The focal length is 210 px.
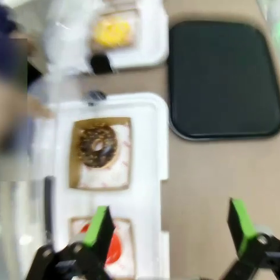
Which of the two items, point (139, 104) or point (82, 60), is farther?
point (82, 60)

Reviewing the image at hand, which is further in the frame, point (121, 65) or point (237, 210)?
point (121, 65)

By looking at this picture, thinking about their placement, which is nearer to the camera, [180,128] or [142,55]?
[180,128]

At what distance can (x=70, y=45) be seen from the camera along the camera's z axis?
1.784 feet

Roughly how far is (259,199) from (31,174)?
50.1cm

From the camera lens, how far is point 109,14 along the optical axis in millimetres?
541

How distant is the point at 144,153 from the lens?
42.9cm

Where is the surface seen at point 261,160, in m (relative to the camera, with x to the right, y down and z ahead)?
(0.251, 0.042, 0.386)

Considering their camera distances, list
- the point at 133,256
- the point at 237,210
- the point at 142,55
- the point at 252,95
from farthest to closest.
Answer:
the point at 142,55 > the point at 252,95 > the point at 133,256 > the point at 237,210

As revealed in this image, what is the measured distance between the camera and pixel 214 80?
1.465 ft

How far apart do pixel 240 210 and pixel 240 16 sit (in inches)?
22.91

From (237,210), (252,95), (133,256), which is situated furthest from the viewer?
(252,95)

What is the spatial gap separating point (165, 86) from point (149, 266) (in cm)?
38.8

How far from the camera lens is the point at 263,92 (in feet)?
1.378

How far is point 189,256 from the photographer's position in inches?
14.50

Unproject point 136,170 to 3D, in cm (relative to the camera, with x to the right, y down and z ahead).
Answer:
(-0.8, 6.0, 42.4)

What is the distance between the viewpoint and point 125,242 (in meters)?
0.389

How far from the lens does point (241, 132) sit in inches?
16.04

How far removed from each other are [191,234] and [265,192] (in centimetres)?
17.5

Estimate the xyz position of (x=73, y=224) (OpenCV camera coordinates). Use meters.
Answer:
(-0.139, 0.173, 0.401)

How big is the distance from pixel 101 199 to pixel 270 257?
376 mm

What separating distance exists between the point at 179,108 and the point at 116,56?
7.94 inches

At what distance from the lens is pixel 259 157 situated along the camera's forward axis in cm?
38.8
